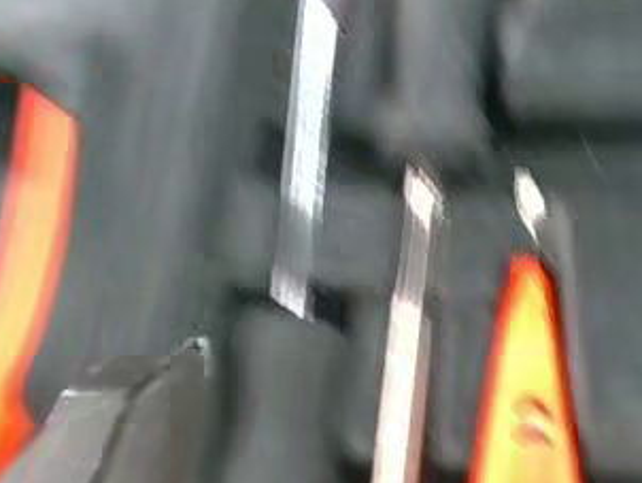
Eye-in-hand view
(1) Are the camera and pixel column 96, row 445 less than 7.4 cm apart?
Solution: No
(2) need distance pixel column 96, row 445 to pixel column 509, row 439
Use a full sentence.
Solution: A straight line from pixel column 96, row 445 to pixel column 509, row 439 would be 6.8 cm long.
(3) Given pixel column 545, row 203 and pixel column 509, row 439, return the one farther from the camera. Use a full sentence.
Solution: Of pixel column 545, row 203 and pixel column 509, row 439, the one sitting further away is pixel column 545, row 203.
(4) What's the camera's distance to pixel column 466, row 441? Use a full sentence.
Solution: The z-distance from the camera to pixel column 466, row 441 is 14.0 cm.
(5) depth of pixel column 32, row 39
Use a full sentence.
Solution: The depth of pixel column 32, row 39 is 19.6 cm.
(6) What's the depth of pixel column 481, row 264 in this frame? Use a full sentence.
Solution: The photo places pixel column 481, row 264 at a depth of 15.1 cm.
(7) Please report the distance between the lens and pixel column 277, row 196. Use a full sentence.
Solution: The estimated depth of pixel column 277, row 196 from the camera is 16.9 cm.
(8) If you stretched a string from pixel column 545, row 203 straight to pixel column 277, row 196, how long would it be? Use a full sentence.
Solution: Measured point to point, pixel column 545, row 203 and pixel column 277, row 196 are 5.2 cm apart.
